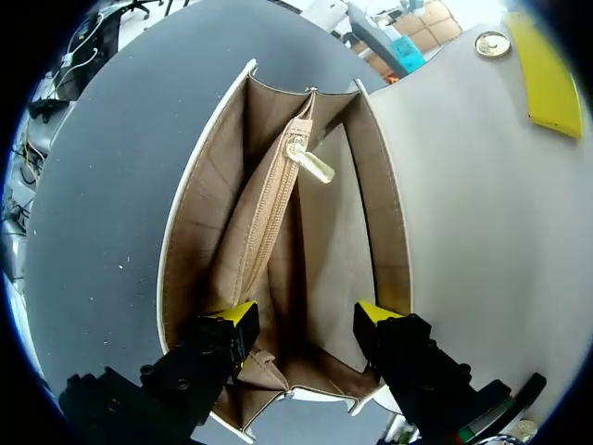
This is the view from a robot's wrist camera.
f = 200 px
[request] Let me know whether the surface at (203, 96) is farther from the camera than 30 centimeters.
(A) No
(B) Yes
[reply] (A)
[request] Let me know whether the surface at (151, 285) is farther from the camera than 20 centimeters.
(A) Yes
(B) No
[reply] (B)
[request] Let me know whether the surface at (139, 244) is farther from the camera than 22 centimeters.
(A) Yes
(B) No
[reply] (B)
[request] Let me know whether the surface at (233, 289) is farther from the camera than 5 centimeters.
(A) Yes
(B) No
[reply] (A)
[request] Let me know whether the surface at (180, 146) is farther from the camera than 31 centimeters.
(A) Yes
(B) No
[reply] (B)
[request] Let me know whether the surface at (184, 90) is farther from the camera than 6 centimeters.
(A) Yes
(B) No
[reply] (A)
